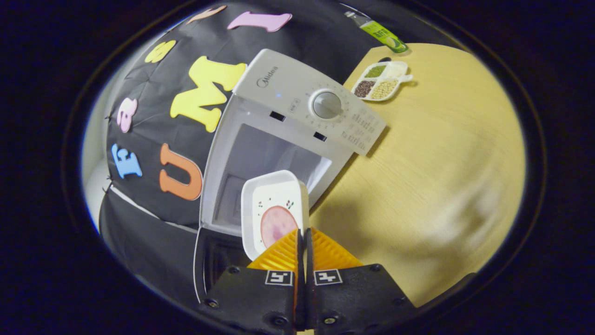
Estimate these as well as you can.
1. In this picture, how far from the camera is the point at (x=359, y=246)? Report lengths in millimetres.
Maybe 202 millimetres.
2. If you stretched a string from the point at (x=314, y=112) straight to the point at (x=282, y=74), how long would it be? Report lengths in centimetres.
Roughly 7.0 centimetres.
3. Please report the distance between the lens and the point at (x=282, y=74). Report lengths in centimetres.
Maybe 14.3 centimetres.
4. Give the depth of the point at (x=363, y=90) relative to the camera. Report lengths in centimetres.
Approximately 30.5 centimetres.
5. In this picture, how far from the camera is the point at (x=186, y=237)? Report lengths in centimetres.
That's 59.9 centimetres.
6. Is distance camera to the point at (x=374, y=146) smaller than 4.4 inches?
No.
